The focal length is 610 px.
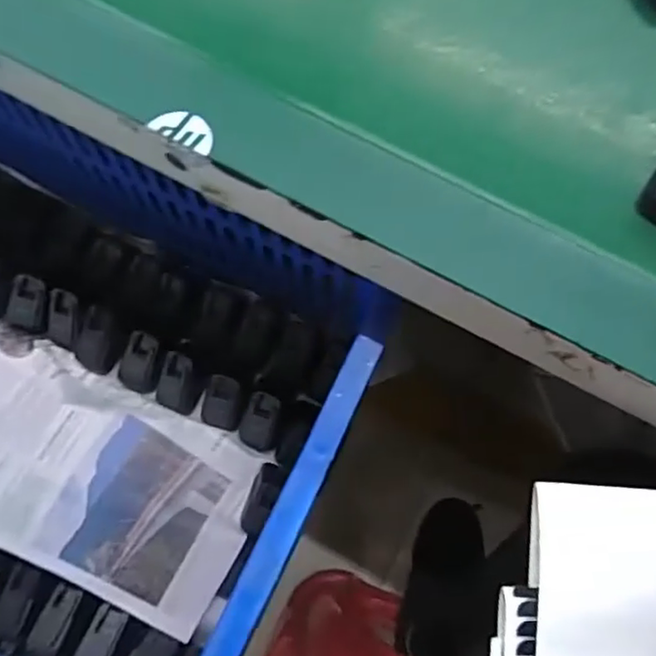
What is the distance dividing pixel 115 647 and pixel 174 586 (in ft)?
0.24

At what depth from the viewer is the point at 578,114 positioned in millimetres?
363

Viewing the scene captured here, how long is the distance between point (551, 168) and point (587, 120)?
33mm

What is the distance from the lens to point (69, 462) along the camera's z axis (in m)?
0.58

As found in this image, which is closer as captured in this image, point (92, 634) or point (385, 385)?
point (92, 634)

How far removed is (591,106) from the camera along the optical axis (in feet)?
1.18

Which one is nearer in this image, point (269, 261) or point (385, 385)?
point (269, 261)

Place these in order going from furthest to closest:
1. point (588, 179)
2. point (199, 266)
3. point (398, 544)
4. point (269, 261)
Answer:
point (398, 544) > point (199, 266) > point (269, 261) > point (588, 179)

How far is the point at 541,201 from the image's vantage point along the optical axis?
1.268 feet

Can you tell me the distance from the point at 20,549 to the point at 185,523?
0.512 feet

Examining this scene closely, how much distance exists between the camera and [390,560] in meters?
0.99

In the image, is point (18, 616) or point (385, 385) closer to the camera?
point (18, 616)

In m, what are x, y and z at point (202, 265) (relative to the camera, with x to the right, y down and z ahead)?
(-0.126, -0.063, 0.626)

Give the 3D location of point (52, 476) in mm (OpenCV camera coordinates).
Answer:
(-255, 138, 579)

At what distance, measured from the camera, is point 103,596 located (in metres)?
0.58

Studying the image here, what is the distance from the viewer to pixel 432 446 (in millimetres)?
1023

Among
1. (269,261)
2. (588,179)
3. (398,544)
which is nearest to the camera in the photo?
(588,179)

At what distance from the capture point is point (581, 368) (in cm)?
32.3

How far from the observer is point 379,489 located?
3.367 ft

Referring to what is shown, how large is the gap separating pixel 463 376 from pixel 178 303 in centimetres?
54.8

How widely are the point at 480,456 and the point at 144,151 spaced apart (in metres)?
0.79

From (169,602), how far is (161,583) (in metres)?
0.02

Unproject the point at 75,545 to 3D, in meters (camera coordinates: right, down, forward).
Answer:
(-0.235, 0.205, 0.580)
